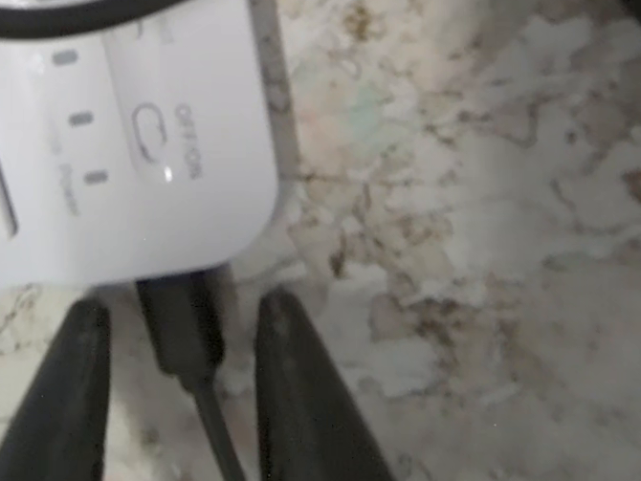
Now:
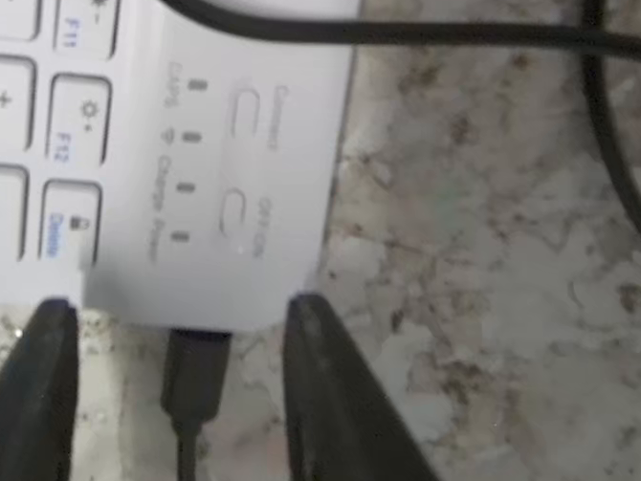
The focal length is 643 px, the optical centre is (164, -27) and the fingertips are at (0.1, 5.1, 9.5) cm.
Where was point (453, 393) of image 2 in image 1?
[430, 335]
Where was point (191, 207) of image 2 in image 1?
[96, 140]
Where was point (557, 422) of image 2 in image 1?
[574, 348]
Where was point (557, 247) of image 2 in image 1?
[525, 142]
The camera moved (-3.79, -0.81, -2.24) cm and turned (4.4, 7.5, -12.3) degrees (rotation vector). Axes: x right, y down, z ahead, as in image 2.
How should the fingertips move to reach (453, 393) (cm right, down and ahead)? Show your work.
Same point in image 1: (430, 335)
Lens distortion: small
Without the rotation = (430, 335) rotated by (-4.4, -7.5, 12.3) degrees = (259, 429)
Shift in x = 259 - 453 = -194 px
Pixels from centre = 259 - 164 = 95 px
Depth = (focal length * move right - pixels from centre * move ahead) / shift = (643 * (-3.79) - 95 * (-2.24)) / (-194) = (-2436.97 - (-212.8)) / (-194) = -2224.17 / (-194) = 11.5 cm
Right of the camera ~ 5.2 cm
Down from the camera ~ 7.0 cm
From the fingertips = (right, down, depth) - fingertips = (5.2, 7.0, 11.5) - (0.1, 5.1, 9.5) = (5.1, 1.9, 2.0) cm
If I closed now, would that point be between the fingertips? no
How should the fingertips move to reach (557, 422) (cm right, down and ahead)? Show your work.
Same point in image 1: (574, 348)
Lens distortion: small
Without the rotation = (574, 348) rotated by (-4.4, -7.5, 12.3) degrees = (392, 461)
Shift in x = 392 - 557 = -165 px
Pixels from centre = 392 - 164 = 228 px
Depth = (focal length * move right - pixels from centre * move ahead) / shift = (643 * (-3.79) - 228 * (-2.24)) / (-165) = (-2436.97 - (-510.72)) / (-165) = -1926.25 / (-165) = 11.7 cm
Right of the camera ~ 7.2 cm
Down from the camera ~ 7.6 cm
From the fingertips = (right, down, depth) - fingertips = (7.2, 7.6, 11.7) - (0.1, 5.1, 9.5) = (7.1, 2.5, 2.2) cm
If I closed now, would that point be between the fingertips? no
